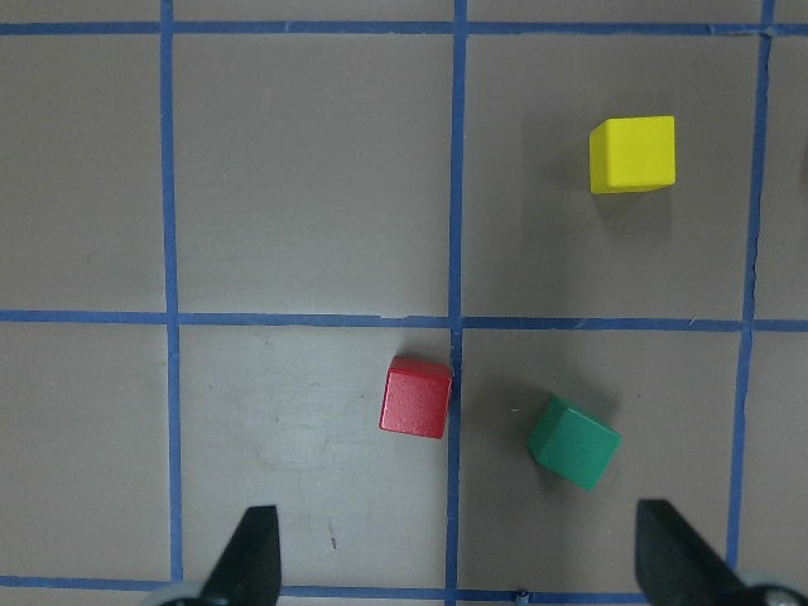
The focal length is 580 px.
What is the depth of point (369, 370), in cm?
49.4
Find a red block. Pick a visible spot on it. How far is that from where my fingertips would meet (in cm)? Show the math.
Where the fingertips would meet: at (452, 514), depth: about 16.0 cm
Red block: at (419, 385), depth: about 44.5 cm
Forward = object depth - fingertip depth = 44.5 - 16.0 = 28.5 cm
Right of the fingertips: about -0.4 cm
Down from the fingertips: about 0.5 cm
Total distance = sqrt(forward^2 + right^2 + down^2) = sqrt(28.5^2 + (-0.4)^2 + 0.5^2) = 28.5 cm
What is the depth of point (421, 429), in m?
0.45
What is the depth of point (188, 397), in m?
0.50
